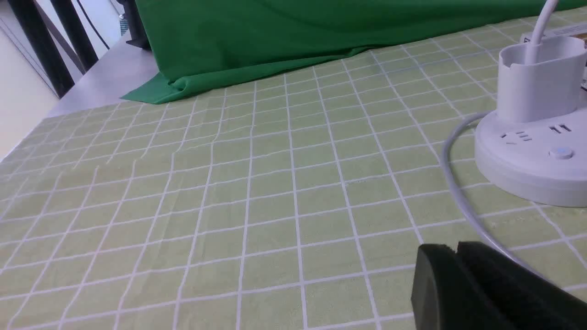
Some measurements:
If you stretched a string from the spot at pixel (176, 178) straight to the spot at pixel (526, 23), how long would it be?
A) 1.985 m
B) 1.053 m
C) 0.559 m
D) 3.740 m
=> C)
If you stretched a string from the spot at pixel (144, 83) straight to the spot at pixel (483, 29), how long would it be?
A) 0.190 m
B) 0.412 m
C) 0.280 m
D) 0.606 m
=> D)
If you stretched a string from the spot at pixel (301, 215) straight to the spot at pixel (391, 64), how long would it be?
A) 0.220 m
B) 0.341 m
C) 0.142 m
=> B)
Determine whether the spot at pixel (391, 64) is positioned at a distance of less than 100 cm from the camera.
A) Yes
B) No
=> A)
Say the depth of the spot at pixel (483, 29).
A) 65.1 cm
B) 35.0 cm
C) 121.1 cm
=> A)
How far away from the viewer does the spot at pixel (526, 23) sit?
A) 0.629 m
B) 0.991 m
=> A)
